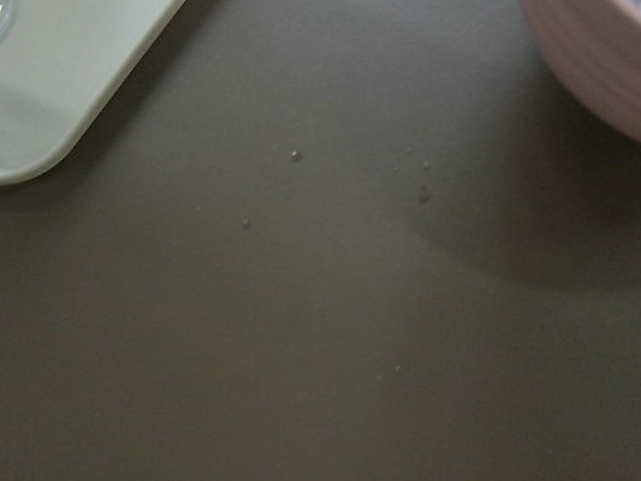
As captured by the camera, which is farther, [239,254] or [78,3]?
[78,3]

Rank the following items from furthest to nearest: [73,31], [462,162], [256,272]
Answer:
1. [73,31]
2. [462,162]
3. [256,272]

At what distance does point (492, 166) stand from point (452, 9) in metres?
0.089

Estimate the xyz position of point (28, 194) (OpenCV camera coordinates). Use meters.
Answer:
(-0.129, -0.020, 0.246)

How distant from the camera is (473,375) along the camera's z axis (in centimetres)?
21.9

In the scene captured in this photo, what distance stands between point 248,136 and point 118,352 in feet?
0.358

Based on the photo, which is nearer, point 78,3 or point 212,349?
point 212,349

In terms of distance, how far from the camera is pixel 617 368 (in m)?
0.223

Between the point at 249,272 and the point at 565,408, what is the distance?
0.135m

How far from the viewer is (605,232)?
243 millimetres

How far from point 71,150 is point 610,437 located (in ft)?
0.831

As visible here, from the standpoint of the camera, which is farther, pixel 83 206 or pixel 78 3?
pixel 78 3

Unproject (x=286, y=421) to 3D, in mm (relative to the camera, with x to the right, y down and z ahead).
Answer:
(-13, 68, 212)

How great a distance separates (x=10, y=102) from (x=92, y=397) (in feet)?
0.468

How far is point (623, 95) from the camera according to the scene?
191 mm

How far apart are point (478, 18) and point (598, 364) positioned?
0.568 ft

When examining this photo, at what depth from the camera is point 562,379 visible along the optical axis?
220 mm

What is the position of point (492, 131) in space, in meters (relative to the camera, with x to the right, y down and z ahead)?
(0.079, -0.050, 0.258)

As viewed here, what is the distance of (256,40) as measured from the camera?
0.275 m

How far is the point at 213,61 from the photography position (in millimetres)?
272

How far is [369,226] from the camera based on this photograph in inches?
9.49

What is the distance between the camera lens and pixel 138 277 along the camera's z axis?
0.774 ft

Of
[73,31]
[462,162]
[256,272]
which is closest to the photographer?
[256,272]
